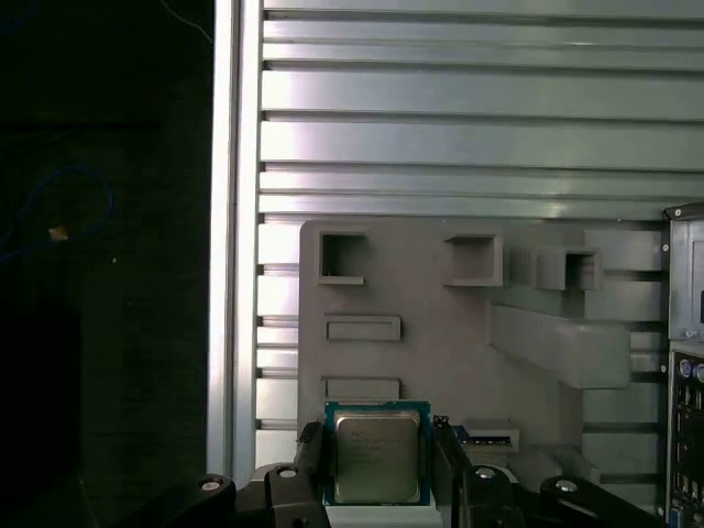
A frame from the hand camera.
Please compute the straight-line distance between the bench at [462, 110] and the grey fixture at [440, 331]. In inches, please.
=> approx. 6.8 in
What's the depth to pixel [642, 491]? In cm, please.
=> approx. 33.8 cm
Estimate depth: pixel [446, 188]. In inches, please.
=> approx. 13.3 in
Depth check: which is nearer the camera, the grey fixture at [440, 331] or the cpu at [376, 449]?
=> the cpu
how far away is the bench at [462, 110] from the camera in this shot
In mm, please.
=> approx. 339 mm
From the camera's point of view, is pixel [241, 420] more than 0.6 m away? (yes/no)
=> no
